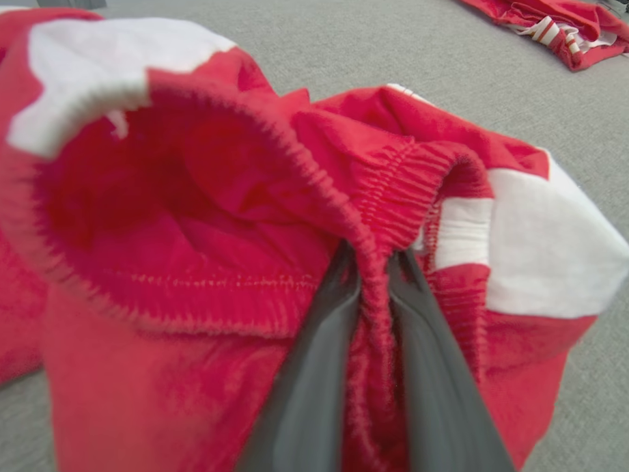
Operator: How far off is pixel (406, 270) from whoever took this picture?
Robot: 8.4 cm
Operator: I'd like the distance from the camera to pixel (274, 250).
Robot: 10.8 cm
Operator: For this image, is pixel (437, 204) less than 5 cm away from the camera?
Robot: no
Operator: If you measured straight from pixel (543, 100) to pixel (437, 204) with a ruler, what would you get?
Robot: 21.1 cm
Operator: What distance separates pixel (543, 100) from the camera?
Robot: 22.3 cm
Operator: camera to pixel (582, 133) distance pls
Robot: 20.5 cm
